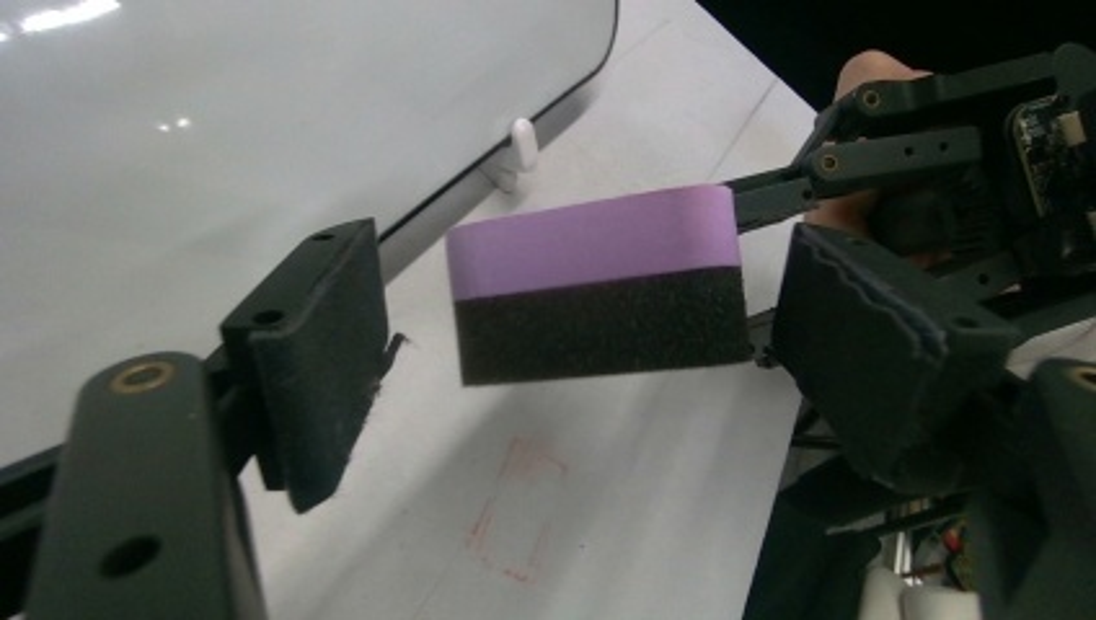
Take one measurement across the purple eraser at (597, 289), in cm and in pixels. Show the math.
Physical size ≈ 3.1 cm
Endpoints: (587, 201), (608, 373)
Size in pixels = √((608 − 587)² + (373 − 201)²) = 173 px
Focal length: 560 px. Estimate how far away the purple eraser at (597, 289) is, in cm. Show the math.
Distance = focal length × physical size / size in pixels = 560 × 3.1 / 173 = 10.0 cm
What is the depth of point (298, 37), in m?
0.15
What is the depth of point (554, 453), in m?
0.21
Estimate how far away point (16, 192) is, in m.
0.10
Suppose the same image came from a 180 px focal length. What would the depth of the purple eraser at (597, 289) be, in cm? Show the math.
Distance = focal length × physical size / size in pixels = 180 × 3.1 / 173 = 3.2 cm
